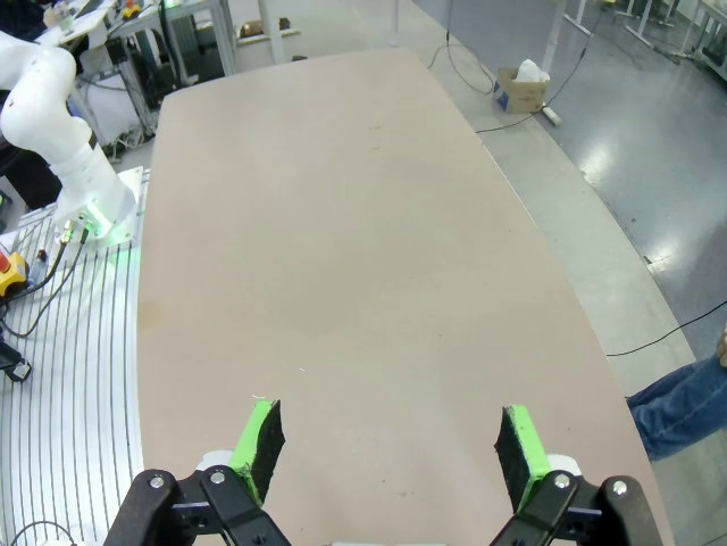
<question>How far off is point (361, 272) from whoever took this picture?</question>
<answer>approx. 55.0 centimeters</answer>
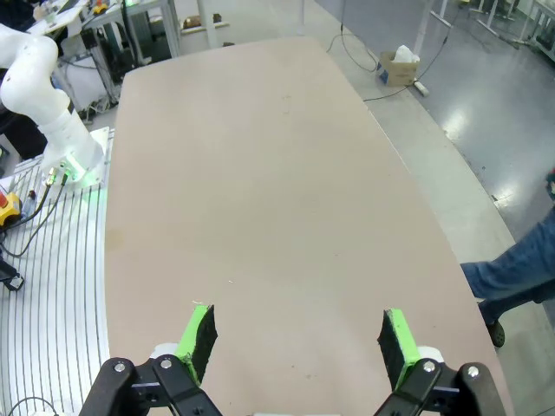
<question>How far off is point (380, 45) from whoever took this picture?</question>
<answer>approx. 257.8 centimeters</answer>
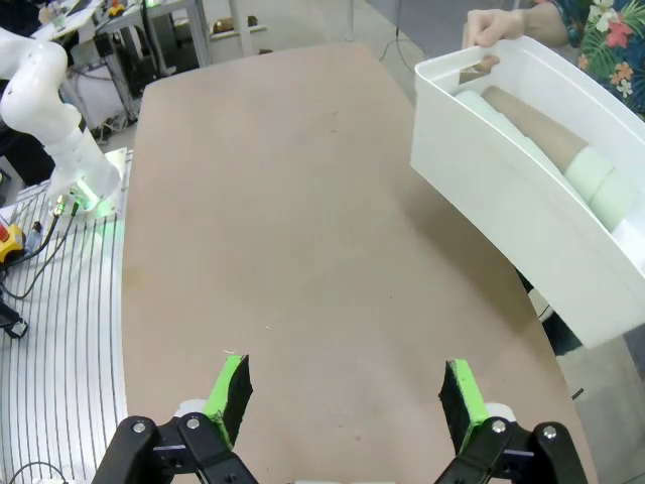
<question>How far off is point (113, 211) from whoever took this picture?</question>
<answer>approx. 77.1 centimeters</answer>
